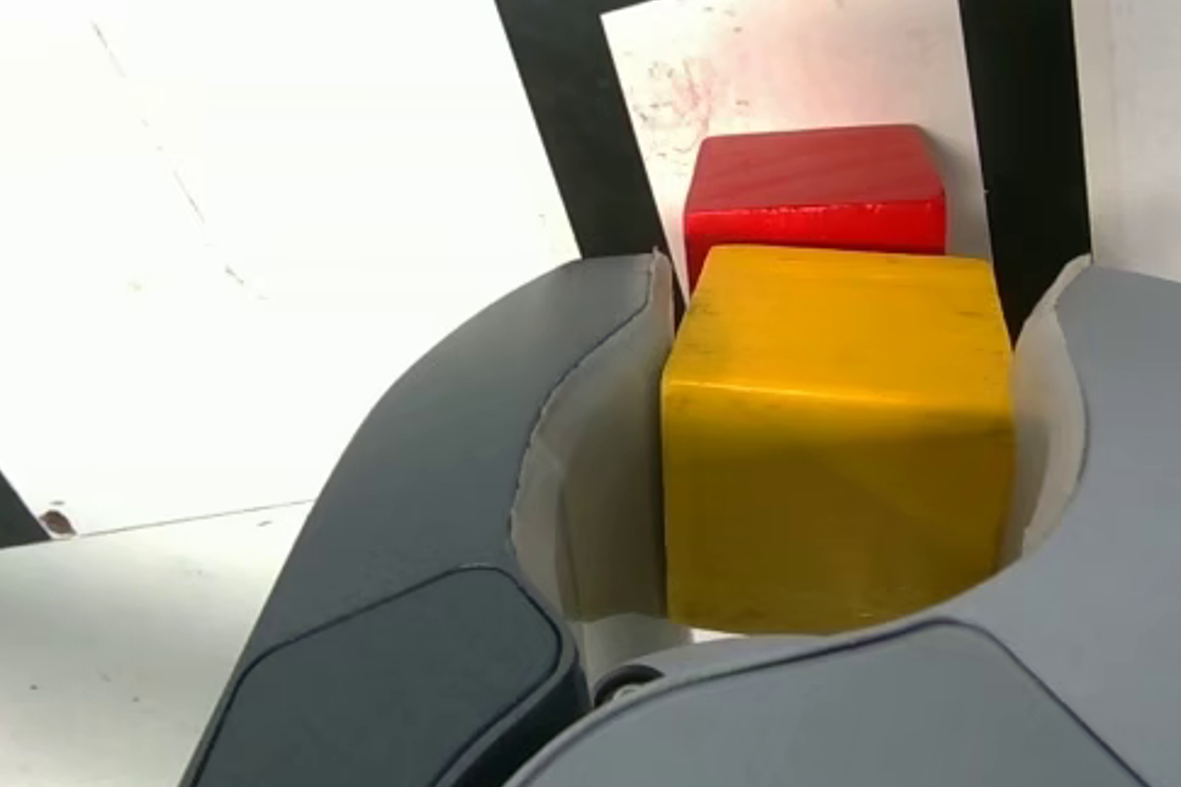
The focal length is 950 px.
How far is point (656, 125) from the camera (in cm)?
18.0
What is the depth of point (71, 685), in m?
0.285
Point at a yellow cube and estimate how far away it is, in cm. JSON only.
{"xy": [836, 412], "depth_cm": 10.6}
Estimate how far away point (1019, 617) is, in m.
0.062
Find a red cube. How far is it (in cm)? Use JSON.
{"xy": [836, 186], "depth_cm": 14.9}
